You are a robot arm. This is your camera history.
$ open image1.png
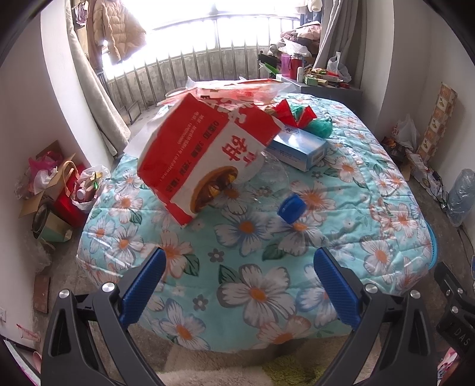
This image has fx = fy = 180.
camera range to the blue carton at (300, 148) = 10 inches
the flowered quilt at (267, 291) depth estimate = 6 inches
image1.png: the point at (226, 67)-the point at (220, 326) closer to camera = the point at (220, 326)
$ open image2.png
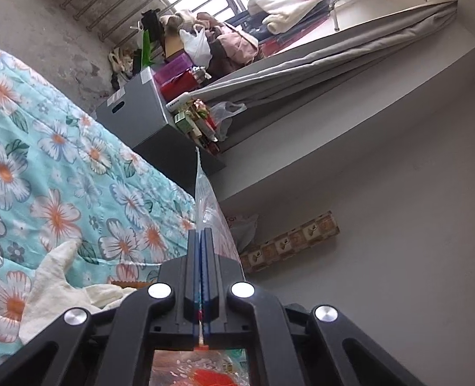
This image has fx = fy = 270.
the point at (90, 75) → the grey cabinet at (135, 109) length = 25 inches
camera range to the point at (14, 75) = 9 inches
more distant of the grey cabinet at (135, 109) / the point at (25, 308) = the grey cabinet at (135, 109)
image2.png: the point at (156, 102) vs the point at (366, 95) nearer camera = the point at (156, 102)
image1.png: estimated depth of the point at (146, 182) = 7 inches
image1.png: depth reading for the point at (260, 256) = 8 inches
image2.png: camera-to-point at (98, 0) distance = 53 inches
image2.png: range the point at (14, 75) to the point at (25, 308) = 11 inches
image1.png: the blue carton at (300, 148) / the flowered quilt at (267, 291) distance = 8 inches
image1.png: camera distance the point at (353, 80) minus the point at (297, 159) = 30 inches
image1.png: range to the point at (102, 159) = 41 inches
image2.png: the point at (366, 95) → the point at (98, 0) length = 75 inches
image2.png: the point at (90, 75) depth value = 51 inches
